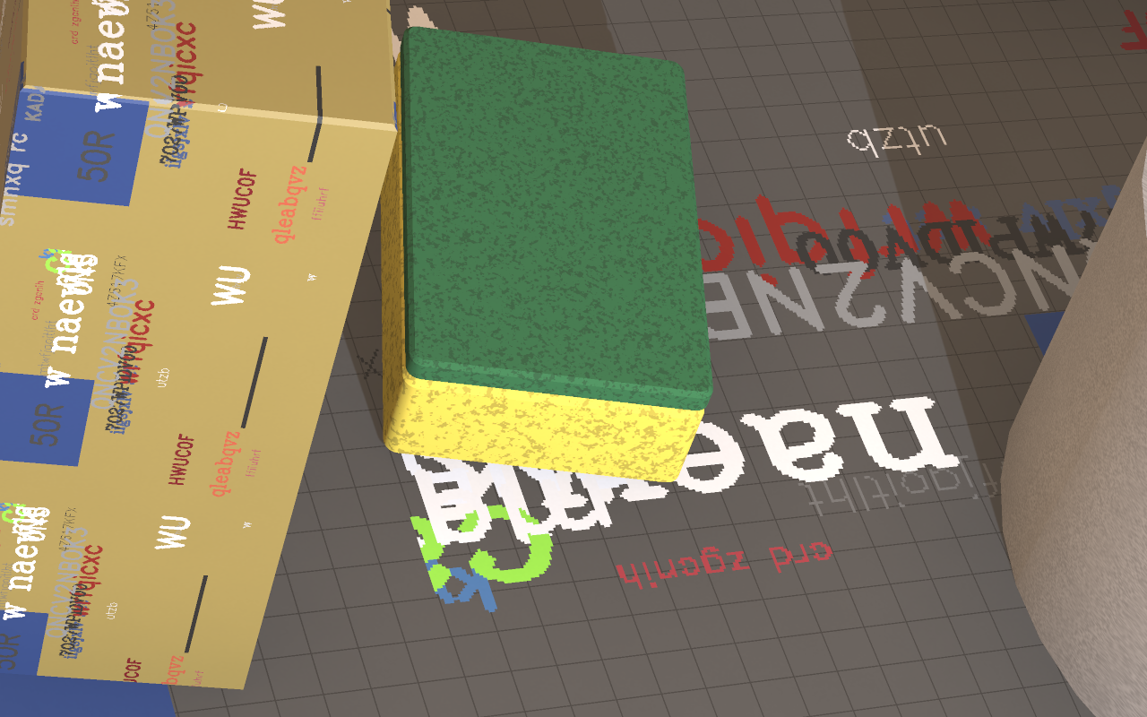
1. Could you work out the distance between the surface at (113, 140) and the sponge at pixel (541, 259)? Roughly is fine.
about 0.18m
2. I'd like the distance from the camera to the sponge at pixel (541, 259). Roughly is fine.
about 0.72m
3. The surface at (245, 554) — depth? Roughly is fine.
about 0.63m
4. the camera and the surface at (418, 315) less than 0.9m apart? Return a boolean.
true
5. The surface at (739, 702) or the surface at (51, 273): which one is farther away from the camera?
the surface at (739, 702)
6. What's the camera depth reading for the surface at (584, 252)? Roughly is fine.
about 0.72m
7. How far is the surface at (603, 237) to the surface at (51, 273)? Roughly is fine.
about 0.18m
